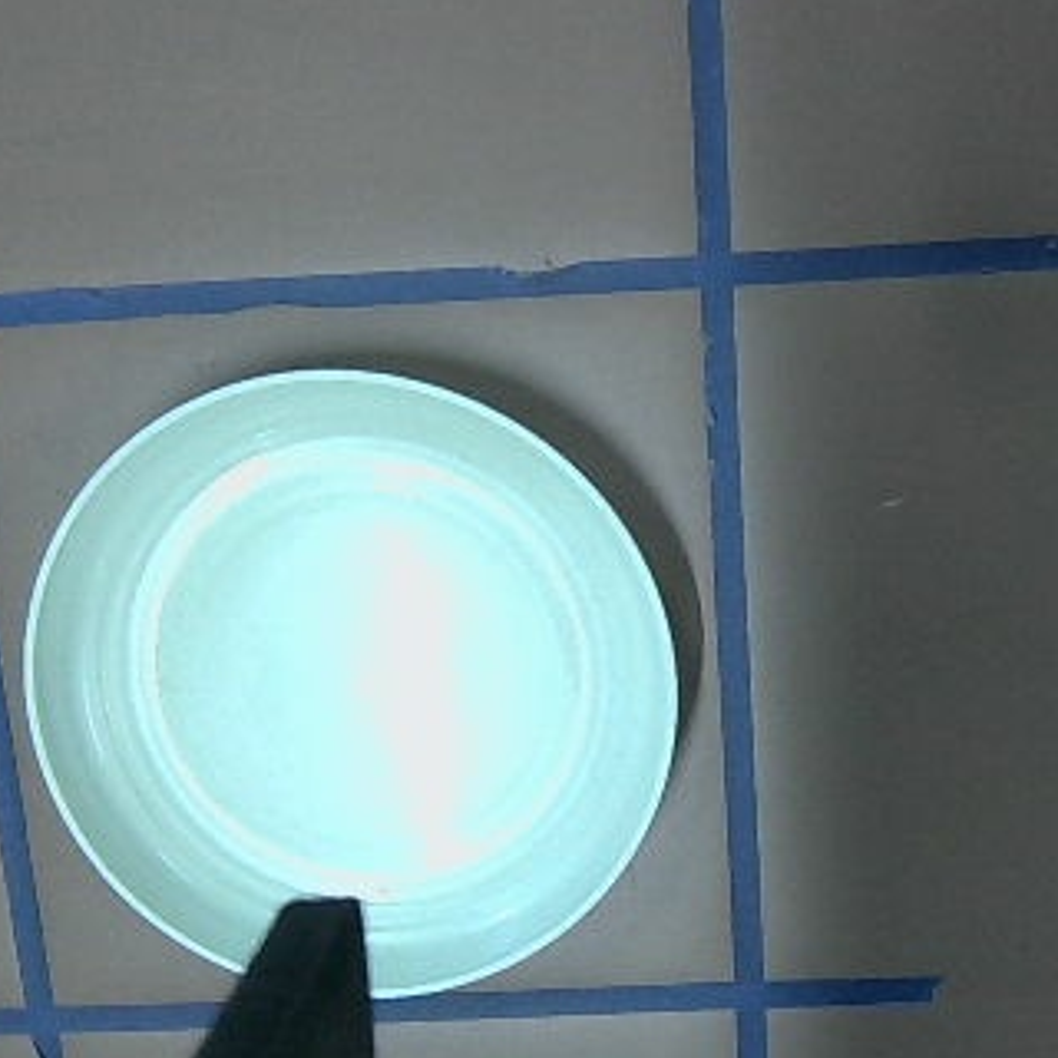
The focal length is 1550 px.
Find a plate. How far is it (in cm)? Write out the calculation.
Pixel: (348, 633)
Edges: (27, 621), (672, 735)
Span in pixels = sqrt((672 - 27)^2 + (735 - 621)^2) = 655 px
Physical span: about 19.7 cm
Depth = focal length * physical span / span in pixels = 1550 * 19.7 / 655 = 46.6 cm
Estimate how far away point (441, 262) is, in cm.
45.9
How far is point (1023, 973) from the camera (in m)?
0.506
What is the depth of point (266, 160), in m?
0.454
